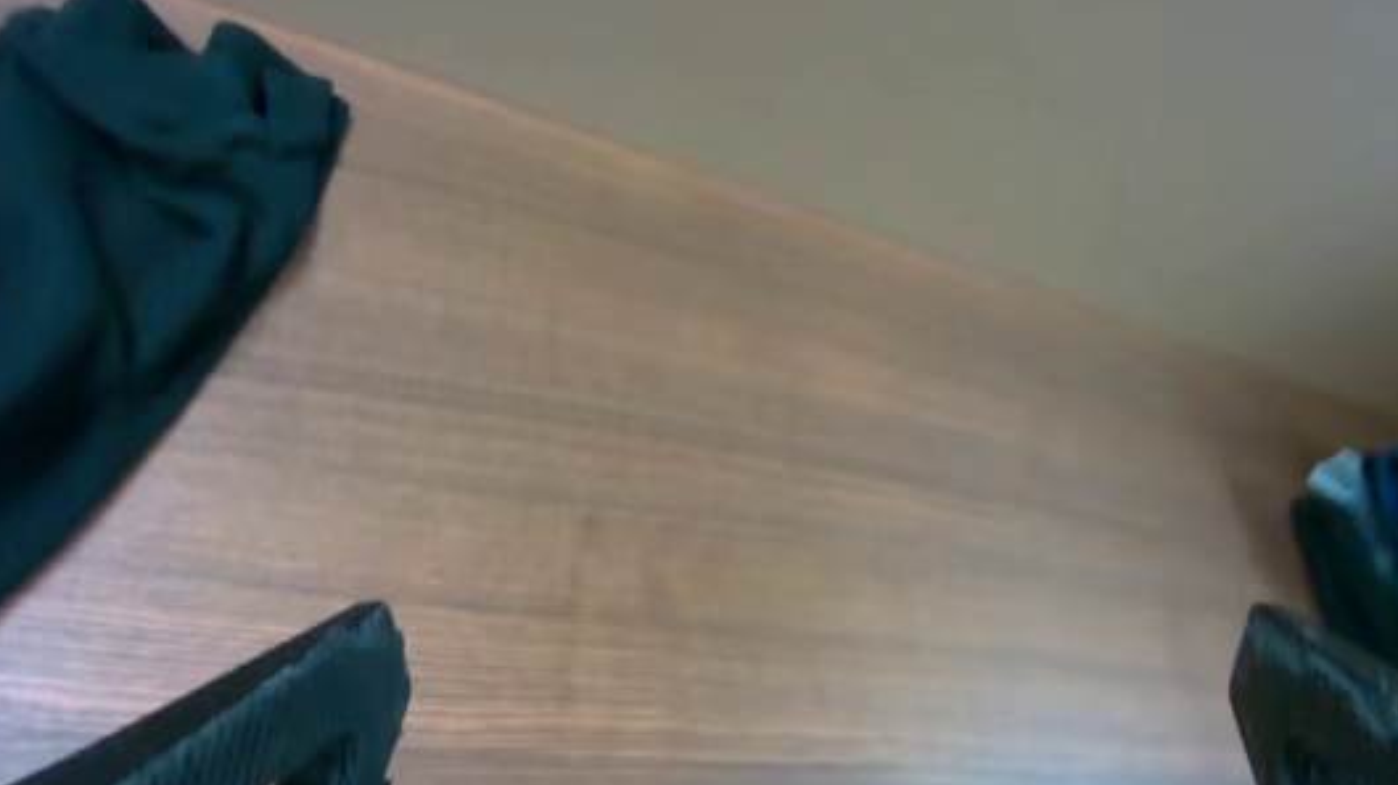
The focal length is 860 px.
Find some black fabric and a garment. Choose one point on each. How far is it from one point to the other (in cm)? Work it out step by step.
Black fabric: at (1362, 606), depth ≈ 61.3 cm
Garment: at (157, 146), depth ≈ 34.8 cm
Difference across the image ≈ 71.5 cm
Depth difference = 61.3 - 34.8 = 26.5 cm
Straight-line distance = sqrt(difference across the image^2 + depth difference^2) = sqrt(71.5^2 + 26.5^2) = 76.3 cm
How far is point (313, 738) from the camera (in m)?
0.078
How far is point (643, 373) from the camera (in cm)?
45.0
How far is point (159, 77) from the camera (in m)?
0.369
